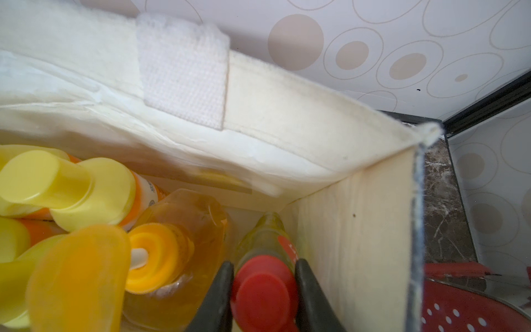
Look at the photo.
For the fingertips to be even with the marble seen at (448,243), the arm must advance 19.0 centimetres.
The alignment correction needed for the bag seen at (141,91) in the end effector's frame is 5.7 centimetres left and 7.8 centimetres up.
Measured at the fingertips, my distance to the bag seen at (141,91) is 10.0 centimetres.
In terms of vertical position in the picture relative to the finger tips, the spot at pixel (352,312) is further down.
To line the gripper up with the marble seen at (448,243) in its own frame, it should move 34.4 centimetres right and 19.1 centimetres down.
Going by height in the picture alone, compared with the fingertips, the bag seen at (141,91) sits higher.
